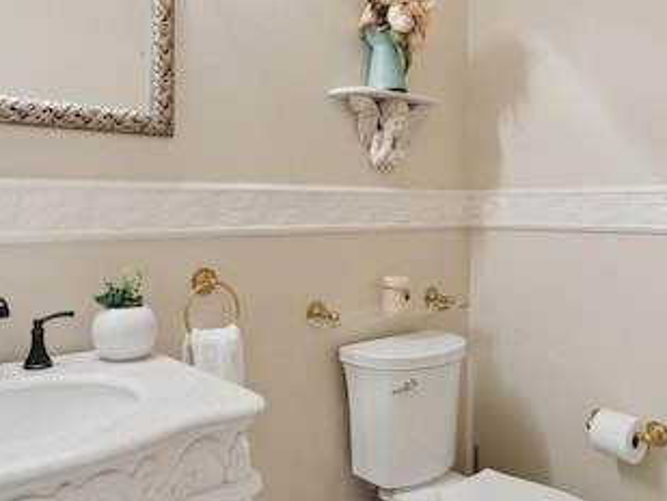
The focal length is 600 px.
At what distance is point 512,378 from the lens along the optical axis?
2.01 metres

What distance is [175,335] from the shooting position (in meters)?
1.38

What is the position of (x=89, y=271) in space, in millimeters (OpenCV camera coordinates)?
(-508, 40, 1222)

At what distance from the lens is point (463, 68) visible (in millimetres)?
2055

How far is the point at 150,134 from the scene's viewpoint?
4.21 ft

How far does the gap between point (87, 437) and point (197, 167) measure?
0.76 metres

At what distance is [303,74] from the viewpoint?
62.1 inches

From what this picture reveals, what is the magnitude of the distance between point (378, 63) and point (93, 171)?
0.86 m

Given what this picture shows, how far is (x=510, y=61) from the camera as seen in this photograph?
6.41ft

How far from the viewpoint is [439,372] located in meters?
1.70

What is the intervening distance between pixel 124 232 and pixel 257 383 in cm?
53

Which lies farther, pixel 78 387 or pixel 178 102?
pixel 178 102

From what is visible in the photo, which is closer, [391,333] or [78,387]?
[78,387]

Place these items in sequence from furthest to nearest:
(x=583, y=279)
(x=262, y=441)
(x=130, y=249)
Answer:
(x=583, y=279) > (x=262, y=441) > (x=130, y=249)

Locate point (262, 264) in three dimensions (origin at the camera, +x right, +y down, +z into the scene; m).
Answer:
(-0.18, 0.03, 1.52)

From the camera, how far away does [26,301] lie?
44.9 inches

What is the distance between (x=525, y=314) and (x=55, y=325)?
1.41m

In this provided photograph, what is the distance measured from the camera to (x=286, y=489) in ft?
5.30

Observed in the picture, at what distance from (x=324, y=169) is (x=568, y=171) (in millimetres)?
763

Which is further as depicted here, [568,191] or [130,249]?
[568,191]

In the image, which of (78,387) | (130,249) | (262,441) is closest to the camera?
(78,387)

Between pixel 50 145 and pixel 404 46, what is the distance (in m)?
1.03

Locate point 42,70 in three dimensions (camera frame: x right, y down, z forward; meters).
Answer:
(-0.58, -0.36, 1.14)
